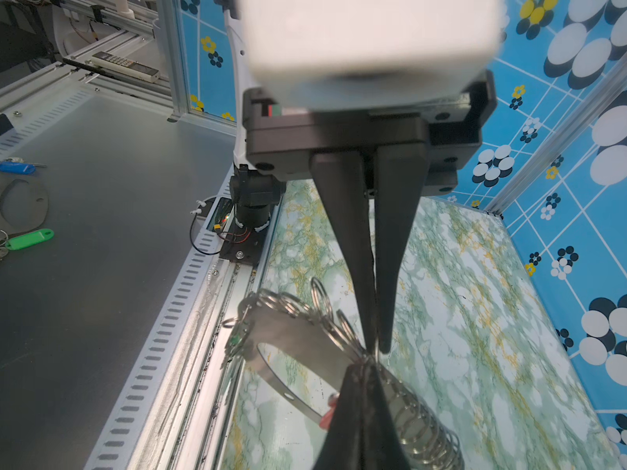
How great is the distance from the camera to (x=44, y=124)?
2.041 feet

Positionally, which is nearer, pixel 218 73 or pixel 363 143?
pixel 363 143

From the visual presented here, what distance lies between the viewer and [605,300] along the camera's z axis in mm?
503

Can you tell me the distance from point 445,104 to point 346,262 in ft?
0.237

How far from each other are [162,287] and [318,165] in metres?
0.449

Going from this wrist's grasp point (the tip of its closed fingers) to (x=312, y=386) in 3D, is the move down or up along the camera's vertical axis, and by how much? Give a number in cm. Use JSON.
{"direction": "down", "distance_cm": 17.1}

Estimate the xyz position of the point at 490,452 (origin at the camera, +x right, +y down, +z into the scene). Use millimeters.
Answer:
(289, 335, 397)

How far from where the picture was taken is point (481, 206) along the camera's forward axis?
876 millimetres

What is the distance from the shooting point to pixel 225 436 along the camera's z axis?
370mm

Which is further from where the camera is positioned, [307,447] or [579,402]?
[579,402]

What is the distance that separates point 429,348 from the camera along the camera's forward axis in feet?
1.592

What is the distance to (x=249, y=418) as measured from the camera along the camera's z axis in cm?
38.5

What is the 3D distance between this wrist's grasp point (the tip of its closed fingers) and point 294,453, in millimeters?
355

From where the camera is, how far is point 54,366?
39.0cm

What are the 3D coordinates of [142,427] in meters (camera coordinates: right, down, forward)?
(-0.200, 0.217, 0.365)

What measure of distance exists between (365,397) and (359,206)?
0.198ft

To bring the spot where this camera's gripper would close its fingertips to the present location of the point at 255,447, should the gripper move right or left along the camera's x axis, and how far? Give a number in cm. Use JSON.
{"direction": "left", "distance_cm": 8.6}

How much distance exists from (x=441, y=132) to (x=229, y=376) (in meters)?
0.419

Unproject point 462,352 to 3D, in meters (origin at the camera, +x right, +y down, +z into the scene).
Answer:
(0.300, 0.222, 0.492)

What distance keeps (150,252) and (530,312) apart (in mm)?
834

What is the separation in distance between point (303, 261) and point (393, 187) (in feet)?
1.514

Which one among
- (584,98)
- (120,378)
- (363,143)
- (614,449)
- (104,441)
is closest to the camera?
(363,143)

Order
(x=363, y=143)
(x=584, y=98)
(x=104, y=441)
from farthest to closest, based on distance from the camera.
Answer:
(x=584, y=98) → (x=104, y=441) → (x=363, y=143)

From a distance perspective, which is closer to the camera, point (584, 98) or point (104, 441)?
point (104, 441)

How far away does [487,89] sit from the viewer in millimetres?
91

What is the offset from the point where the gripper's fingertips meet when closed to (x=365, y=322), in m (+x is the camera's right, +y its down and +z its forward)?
(0.008, -0.013, 0.017)

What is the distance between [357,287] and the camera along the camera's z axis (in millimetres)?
109
